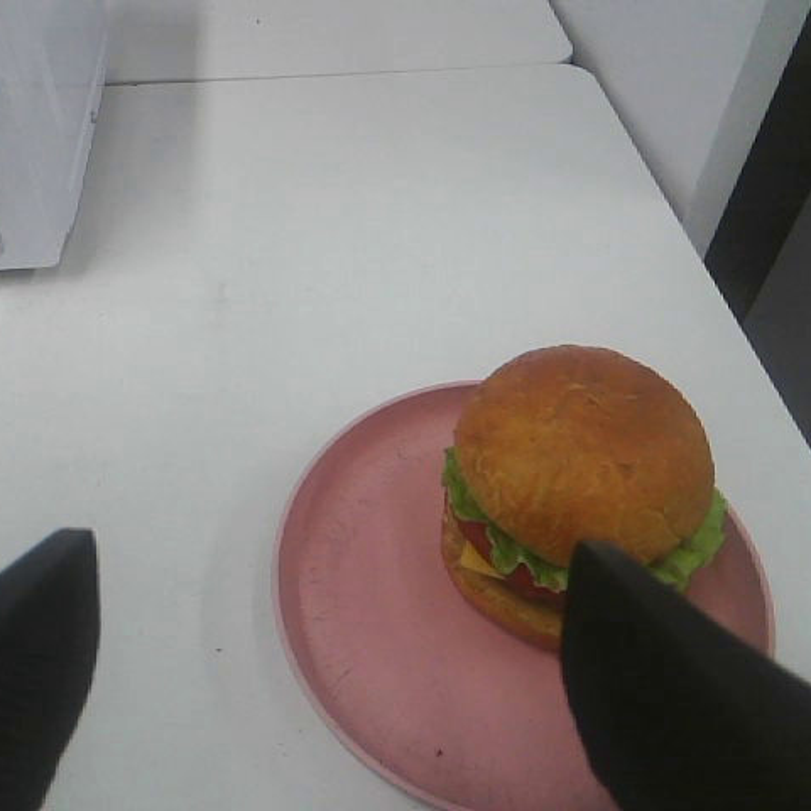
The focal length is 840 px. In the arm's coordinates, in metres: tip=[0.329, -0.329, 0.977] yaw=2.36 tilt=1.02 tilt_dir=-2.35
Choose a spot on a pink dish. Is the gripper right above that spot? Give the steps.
Pink dish: at (364, 619)
Spot straight below the gripper: below the image
Gap right in the image ≈ 0.014 m
Gap up in the image ≈ 0.089 m
Image right, in the arm's axes = (cos(yaw), sin(yaw)) = (cos(2.36), sin(2.36)) = (-0.710, 0.704)
Image up, in the arm's axes = (-sin(yaw), cos(yaw)) = (-0.704, -0.710)
Move = gap right × image right + gap up × image up = 0.014 × (-0.710, 0.704) + 0.089 × (-0.704, -0.710) = (-0.073, -0.053) m
Target = tip + move = (0.329, -0.329) + (-0.073, -0.053) = (0.256, -0.382) m
Distance to move = √((-0.073)² + (-0.053)²) = 0.090 m
Lined up (within 0.02 m)? 0.090 ≥ 0.02, so no
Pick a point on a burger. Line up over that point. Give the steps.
Burger: at (578, 460)
Spot straight below the gripper: below the image
Gap right in the image ≈ 0.091 m
Gap up in the image ≈ 0.114 m
Image right, in the arm's axes = (cos(yaw), sin(yaw)) = (cos(2.36), sin(2.36)) = (-0.710, 0.704)
Image up, in the arm's axes = (-sin(yaw), cos(yaw)) = (-0.704, -0.710)
Move = gap right × image right + gap up × image up = 0.091 × (-0.710, 0.704) + 0.114 × (-0.704, -0.710) = (-0.145, -0.017) m
Target = tip + move = (0.329, -0.329) + (-0.145, -0.017) = (0.184, -0.346) m
Distance to move = √((-0.145)² + (-0.017)²) = 0.146 m
Lined up to begin with (within 0.02 m)? 0.146 ≥ 0.02, so no
